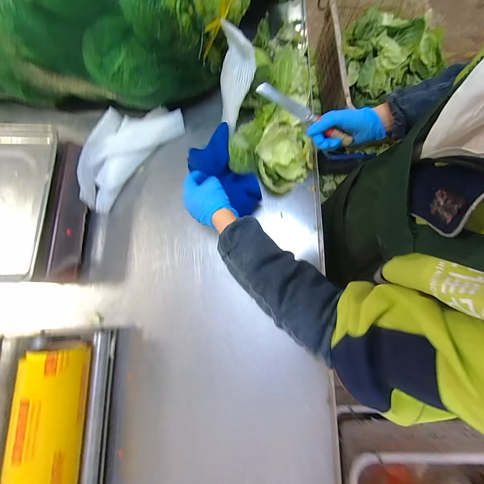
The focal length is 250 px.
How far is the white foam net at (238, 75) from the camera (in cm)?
55.5
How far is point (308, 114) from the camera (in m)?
0.48
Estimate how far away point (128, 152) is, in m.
0.58
